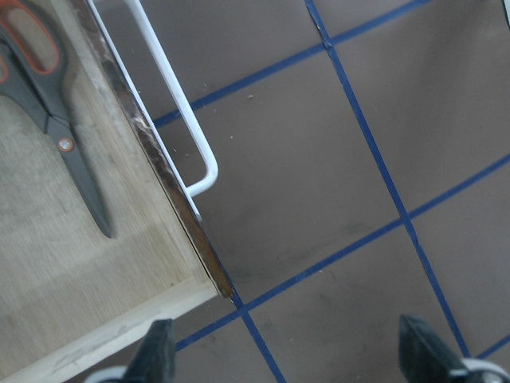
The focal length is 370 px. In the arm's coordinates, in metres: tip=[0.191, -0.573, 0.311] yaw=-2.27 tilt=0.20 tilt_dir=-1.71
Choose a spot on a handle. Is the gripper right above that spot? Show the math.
Handle: pixel (25, 31)
Spot straight below the gripper: (226, 240)
Error right in the picture ≈ -0.178 m
Error up in the picture ≈ 0.202 m
Picture right, in the arm's axes = (cos(yaw), sin(yaw)) = (cos(-2.27), sin(-2.27)) = (-0.644, -0.765)
Picture up, in the arm's axes = (-sin(yaw), cos(yaw)) = (0.765, -0.644)
Move = error right · picture right + error up · picture up = -0.178 · (-0.644, -0.765) + 0.202 · (0.765, -0.644) = (0.269, 0.006) m
Target = tip + move = (0.191, -0.573) + (0.269, 0.006) = (0.460, -0.567) m
Distance to move = √(0.269² + 0.006²) = 0.269 m
Lined up (within 0.02 m)? 0.269 ≥ 0.02, so no
